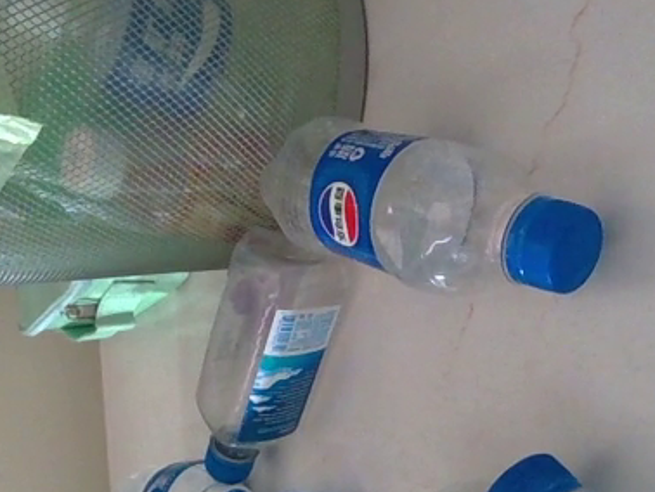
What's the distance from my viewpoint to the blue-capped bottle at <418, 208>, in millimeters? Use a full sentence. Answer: Relative to the camera, the blue-capped bottle at <418, 208> sits at a depth of 242 mm.
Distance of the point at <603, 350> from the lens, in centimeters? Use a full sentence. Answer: From where the picture was taken, the point at <603, 350> is about 24.0 cm away.
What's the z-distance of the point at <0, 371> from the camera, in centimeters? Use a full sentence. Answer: The range from the camera to the point at <0, 371> is 72.6 cm.
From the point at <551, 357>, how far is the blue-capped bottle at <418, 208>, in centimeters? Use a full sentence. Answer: A string stretched from the point at <551, 357> to the blue-capped bottle at <418, 208> would measure 7.8 cm.
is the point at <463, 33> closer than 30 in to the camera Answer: Yes
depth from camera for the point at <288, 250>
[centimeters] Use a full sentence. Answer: The depth of the point at <288, 250> is 34.7 cm.
